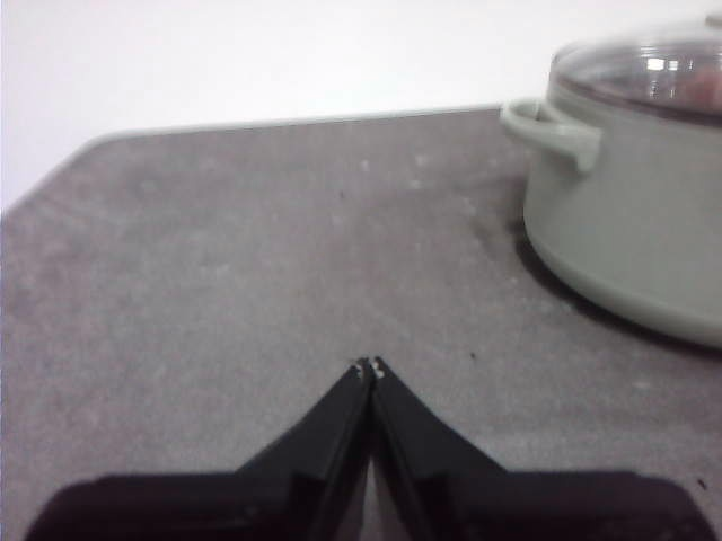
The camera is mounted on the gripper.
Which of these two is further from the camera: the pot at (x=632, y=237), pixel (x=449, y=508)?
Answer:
The pot at (x=632, y=237)
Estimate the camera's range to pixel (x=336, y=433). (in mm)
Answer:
92 millimetres
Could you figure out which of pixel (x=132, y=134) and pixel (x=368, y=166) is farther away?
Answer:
Pixel (x=132, y=134)
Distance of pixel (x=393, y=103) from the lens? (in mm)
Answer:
762 millimetres
